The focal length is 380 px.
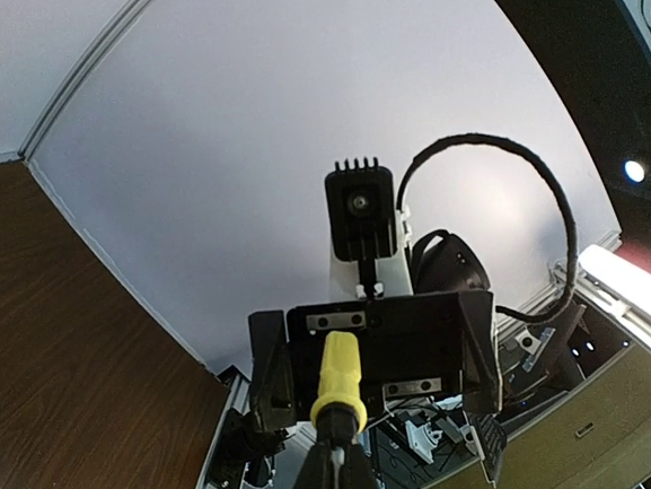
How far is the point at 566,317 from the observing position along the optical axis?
2.099ft

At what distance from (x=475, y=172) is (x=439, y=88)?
0.574 ft

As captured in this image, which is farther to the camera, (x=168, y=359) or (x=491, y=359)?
(x=168, y=359)

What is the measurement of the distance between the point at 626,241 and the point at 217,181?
3225 millimetres

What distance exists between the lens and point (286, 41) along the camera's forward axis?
2.090ft

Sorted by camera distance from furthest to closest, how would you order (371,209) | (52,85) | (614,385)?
(614,385), (52,85), (371,209)

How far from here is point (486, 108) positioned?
0.658m

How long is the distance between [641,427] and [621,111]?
6.852ft

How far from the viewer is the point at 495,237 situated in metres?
0.727

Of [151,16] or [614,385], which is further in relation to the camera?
[614,385]

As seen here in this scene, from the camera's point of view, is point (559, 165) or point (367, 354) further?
point (559, 165)

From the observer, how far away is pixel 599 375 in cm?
218.2

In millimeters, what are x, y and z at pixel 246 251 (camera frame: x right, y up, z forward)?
(-159, -13, 757)

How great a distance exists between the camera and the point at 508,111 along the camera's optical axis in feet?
2.154

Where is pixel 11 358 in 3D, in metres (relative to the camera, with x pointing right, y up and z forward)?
(-0.450, -0.156, 0.399)

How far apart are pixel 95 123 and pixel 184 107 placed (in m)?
0.214

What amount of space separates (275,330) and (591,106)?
114.43 inches

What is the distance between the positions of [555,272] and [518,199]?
19.2 centimetres

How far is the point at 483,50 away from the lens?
62.4 centimetres

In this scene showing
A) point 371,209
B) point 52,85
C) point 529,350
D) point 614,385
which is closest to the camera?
point 371,209

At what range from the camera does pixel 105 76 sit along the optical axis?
655 millimetres

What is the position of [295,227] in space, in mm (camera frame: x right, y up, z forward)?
(-59, 33, 742)

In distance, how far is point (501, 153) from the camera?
67.9cm
